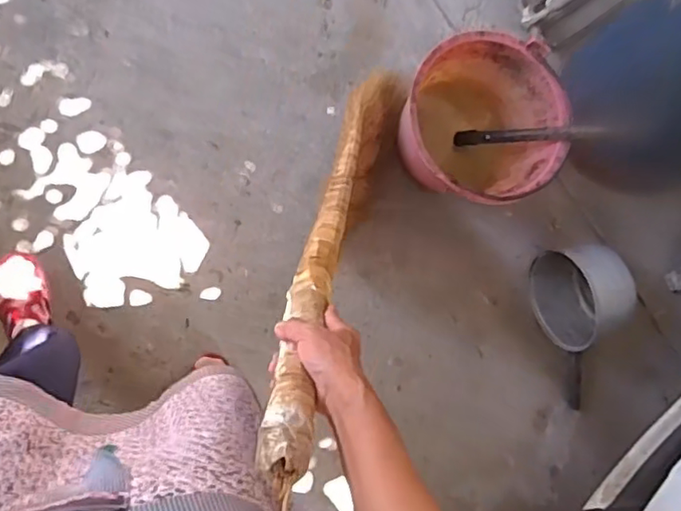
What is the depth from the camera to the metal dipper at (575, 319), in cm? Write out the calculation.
Edge pixels: (528, 272), (579, 407)
Real size across the line of sight ≈ 27.7 cm
Size in pixels = √((579 - 528)² + (407 - 272)²) = 144 px
Focal length ≈ 600 px
Depth = focal length × real size / size in pixels = 600 × 27.7 / 144 = 115.4 cm
